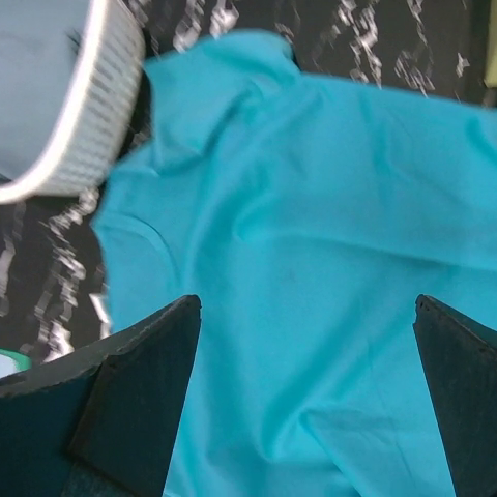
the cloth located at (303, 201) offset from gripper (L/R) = Left 0.2 centimetres
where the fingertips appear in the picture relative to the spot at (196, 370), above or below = Above
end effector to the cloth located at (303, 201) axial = 17.3 centimetres
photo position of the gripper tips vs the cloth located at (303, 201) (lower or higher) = Lower
